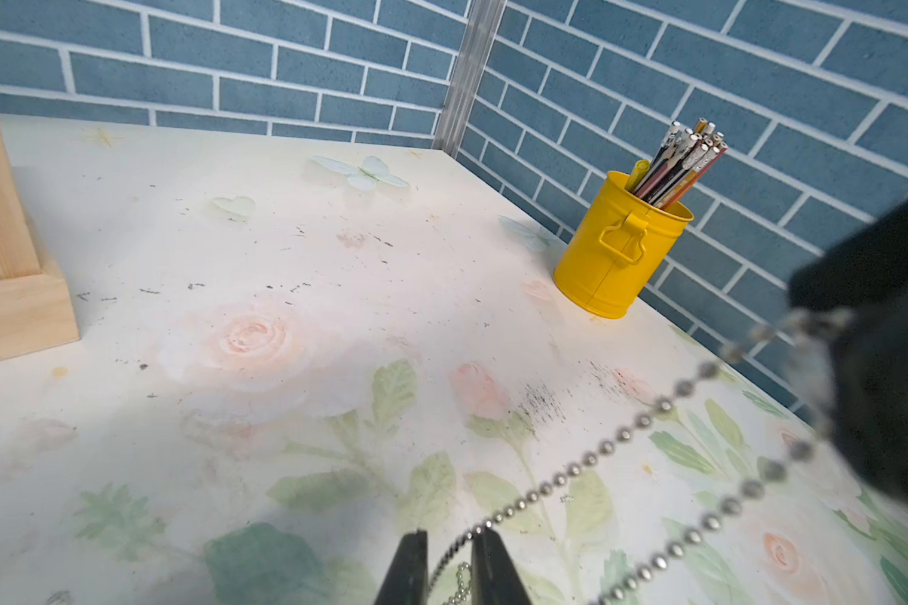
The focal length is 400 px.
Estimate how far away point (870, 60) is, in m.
0.350
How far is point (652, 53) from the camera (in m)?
0.464
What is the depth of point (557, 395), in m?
0.303
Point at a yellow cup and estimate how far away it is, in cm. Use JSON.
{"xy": [626, 234], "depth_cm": 37.3}
